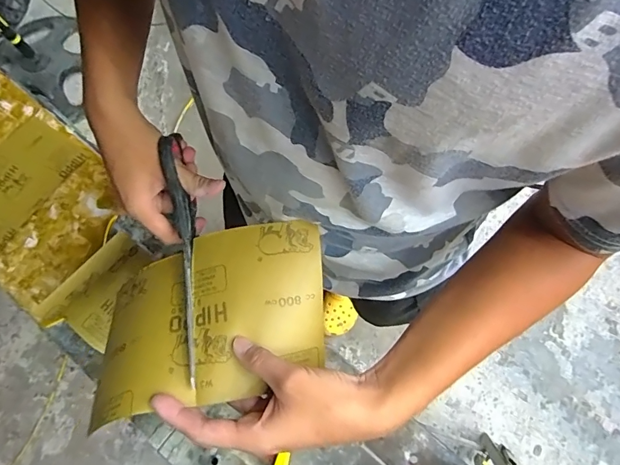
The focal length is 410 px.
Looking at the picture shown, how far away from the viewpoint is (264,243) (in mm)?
353

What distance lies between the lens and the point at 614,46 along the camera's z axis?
0.13 m

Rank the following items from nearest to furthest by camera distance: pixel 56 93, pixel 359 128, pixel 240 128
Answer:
pixel 359 128, pixel 240 128, pixel 56 93

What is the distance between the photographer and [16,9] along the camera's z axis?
1.56m

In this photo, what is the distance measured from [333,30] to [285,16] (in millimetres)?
36

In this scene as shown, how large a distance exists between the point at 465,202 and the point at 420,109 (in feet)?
0.55

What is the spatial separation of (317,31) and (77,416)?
1376 mm

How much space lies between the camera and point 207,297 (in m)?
0.34

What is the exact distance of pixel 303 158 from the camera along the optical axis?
28.1cm

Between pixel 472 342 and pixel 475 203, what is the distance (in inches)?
4.41

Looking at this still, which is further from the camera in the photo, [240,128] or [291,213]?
[291,213]

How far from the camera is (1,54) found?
1.50 m

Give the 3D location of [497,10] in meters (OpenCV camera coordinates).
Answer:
(0.065, -0.077, 0.138)

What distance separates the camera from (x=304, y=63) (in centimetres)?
21.3

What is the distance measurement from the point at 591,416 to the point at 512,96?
1334 mm

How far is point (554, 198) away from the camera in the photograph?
267mm

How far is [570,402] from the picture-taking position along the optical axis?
3.727 feet

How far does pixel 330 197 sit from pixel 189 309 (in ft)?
0.50

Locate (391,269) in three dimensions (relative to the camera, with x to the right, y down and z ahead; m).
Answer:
(0.084, 0.038, 0.413)

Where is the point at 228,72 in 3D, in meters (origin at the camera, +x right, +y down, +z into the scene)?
(-0.052, -0.103, 0.263)

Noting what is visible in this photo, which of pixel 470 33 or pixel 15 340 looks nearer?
pixel 470 33

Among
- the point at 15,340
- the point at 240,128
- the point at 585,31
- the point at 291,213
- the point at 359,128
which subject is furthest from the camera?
the point at 15,340

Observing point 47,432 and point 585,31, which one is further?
point 47,432
